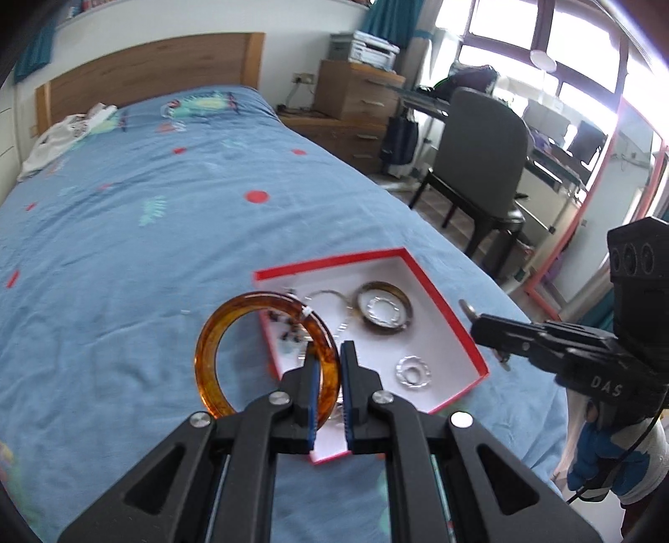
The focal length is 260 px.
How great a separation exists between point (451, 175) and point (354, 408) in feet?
3.63

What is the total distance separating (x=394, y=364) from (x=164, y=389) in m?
0.24

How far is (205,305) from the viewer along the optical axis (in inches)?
10.49

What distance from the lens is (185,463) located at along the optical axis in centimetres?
4.5

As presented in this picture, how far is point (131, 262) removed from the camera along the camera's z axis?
0.28 metres

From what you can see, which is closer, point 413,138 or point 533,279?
point 533,279

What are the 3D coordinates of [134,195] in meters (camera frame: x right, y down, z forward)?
(-0.407, -0.178, 0.392)

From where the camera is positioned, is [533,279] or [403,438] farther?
[533,279]

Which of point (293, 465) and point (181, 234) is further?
point (181, 234)

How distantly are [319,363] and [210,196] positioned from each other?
437 mm

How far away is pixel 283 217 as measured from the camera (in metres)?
0.41

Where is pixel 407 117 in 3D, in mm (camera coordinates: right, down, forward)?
(533, -1146, 1468)

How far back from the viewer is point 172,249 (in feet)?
1.03

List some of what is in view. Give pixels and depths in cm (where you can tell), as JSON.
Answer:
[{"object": "red box", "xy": [330, 261], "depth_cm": 30.9}, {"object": "clear bead bracelet", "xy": [414, 369]}, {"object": "grey chair", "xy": [481, 138], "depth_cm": 72.6}, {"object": "white cloth", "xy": [62, 138]}, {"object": "dark wide bangle", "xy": [384, 313]}, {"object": "blue patterned cover", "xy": [125, 250], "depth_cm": 29.2}]

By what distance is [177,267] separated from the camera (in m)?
0.29

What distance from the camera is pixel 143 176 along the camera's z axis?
0.45 metres

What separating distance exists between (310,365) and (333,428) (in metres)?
0.15

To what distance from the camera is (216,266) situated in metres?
0.31
